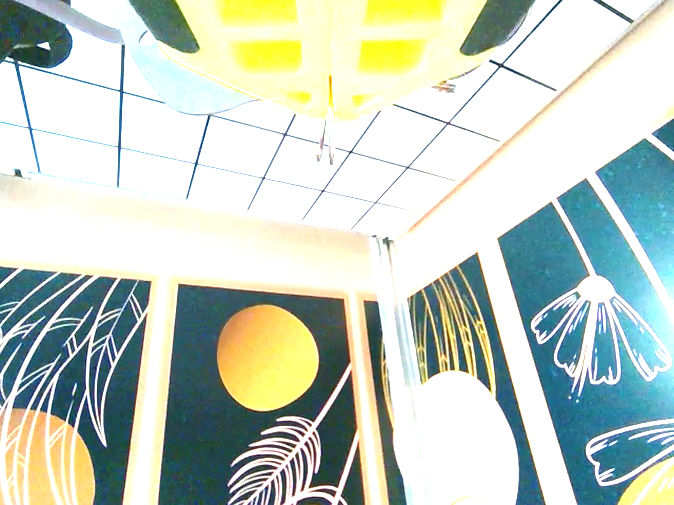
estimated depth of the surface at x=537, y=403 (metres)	0.539
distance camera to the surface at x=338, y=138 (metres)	0.580
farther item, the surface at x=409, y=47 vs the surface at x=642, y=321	surface at x=642, y=321
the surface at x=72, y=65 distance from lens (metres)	0.446
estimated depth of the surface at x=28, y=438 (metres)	0.520
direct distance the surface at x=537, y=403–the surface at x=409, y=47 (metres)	0.578
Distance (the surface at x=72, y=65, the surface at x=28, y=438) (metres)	0.455
